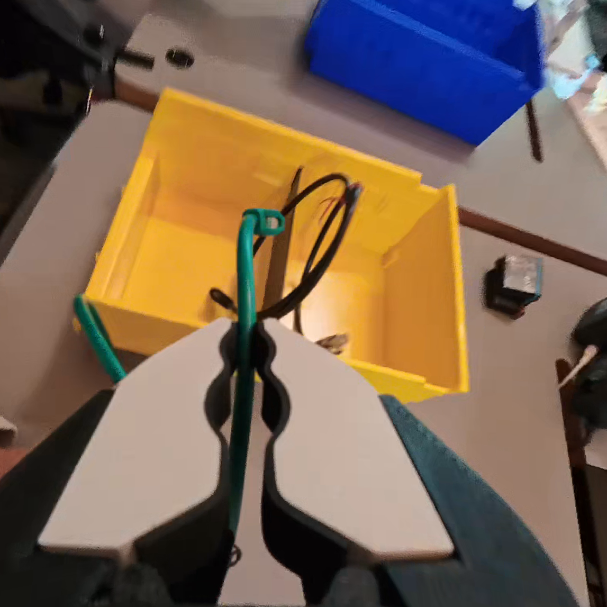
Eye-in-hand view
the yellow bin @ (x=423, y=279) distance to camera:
42.8 centimetres
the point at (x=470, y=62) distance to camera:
57.1 centimetres
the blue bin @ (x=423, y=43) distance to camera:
56.3 centimetres
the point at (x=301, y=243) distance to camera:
47.8 centimetres
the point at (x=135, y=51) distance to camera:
52.6 centimetres
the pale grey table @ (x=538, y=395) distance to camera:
49.3 centimetres
